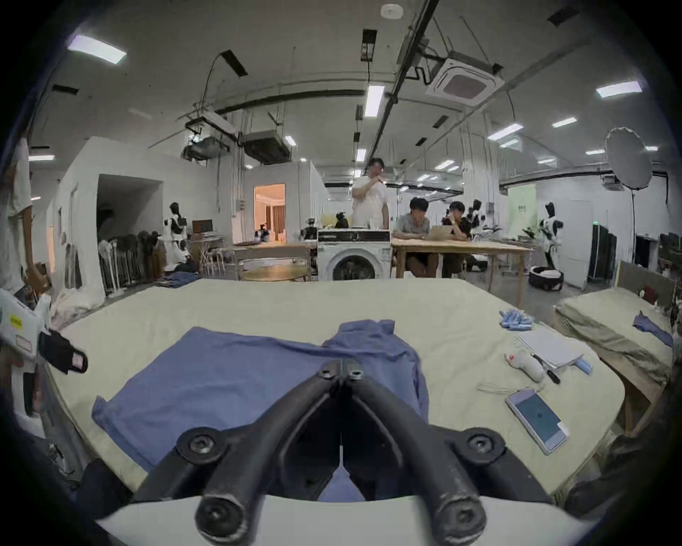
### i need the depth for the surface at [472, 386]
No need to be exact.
Around 31 cm.

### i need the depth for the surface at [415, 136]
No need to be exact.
Around 755 cm.

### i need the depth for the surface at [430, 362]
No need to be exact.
Around 42 cm.

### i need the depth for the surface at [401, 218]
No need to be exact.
Around 238 cm.

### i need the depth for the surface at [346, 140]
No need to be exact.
Around 808 cm.

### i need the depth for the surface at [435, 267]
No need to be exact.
Around 223 cm.

